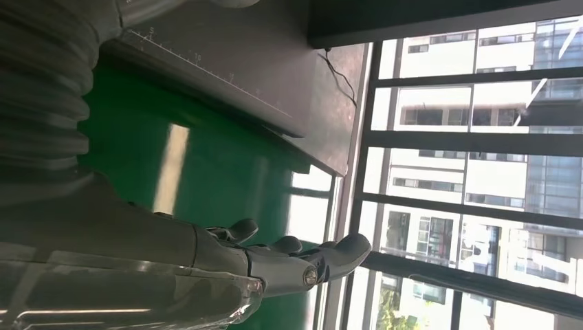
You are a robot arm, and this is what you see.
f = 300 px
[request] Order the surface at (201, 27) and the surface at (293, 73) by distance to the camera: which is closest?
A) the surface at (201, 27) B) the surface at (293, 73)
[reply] A
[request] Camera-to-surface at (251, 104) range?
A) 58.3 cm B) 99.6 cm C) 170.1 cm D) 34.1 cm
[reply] D
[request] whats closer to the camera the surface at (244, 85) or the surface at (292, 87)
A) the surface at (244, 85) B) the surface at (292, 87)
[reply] A
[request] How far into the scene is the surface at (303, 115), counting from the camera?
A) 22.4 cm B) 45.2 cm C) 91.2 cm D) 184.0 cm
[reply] B
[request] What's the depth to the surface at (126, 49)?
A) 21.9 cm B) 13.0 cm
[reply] A
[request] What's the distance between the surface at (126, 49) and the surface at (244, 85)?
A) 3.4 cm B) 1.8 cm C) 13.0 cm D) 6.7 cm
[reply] C
